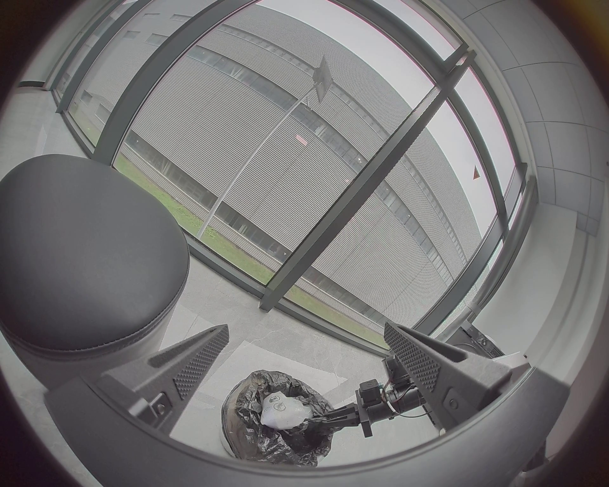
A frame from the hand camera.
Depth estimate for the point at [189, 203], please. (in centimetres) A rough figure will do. I'd estimate 81 cm.
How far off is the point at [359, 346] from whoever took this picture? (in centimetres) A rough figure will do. Estimated at 122 cm.
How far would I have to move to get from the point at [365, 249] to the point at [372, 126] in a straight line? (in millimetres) The distance is about 729 mm.
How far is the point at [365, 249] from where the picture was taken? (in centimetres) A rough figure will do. I'd estimate 99 cm.
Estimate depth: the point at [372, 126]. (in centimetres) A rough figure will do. Looks like 77 cm.
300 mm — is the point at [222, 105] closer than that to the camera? No.
